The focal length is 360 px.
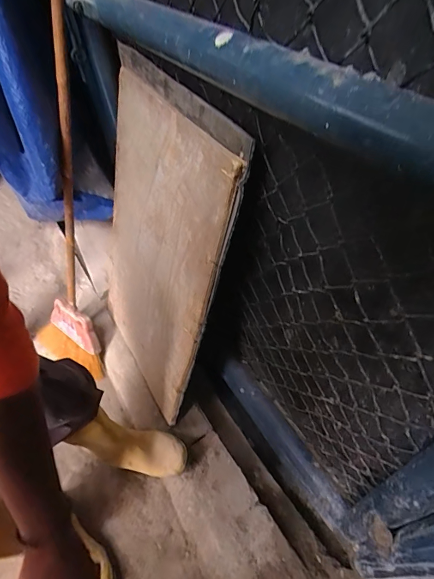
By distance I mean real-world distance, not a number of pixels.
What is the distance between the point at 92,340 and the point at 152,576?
63.5cm

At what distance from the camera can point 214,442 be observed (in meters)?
0.956

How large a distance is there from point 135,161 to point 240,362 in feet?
1.934

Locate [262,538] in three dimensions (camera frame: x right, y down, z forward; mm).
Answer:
(104, 562, 808)

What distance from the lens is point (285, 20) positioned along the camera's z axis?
0.360 m

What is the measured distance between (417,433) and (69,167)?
0.876 m

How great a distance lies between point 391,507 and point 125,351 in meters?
0.832

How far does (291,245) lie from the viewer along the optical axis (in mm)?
575

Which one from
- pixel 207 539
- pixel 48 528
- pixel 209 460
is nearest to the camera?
pixel 48 528

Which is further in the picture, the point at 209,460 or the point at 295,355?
the point at 209,460

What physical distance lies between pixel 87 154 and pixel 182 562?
3.720 ft

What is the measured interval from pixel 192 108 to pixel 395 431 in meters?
0.592

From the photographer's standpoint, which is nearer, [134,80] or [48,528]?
[48,528]

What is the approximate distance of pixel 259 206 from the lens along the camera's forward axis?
581 millimetres

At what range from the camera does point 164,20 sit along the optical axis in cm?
47.0

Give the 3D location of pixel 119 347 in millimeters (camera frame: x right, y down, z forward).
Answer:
(-316, 189, 1159)

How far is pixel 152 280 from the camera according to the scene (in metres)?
0.867

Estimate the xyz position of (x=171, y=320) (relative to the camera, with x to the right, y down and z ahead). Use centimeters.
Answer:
(-10.4, 7.1, 82.0)

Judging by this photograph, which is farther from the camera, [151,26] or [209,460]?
[209,460]

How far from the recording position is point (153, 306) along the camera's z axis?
0.891 metres

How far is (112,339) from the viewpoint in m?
1.184

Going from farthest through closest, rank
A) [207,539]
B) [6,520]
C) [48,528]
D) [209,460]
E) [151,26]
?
1. [209,460]
2. [207,539]
3. [6,520]
4. [151,26]
5. [48,528]

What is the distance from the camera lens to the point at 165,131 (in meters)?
0.658
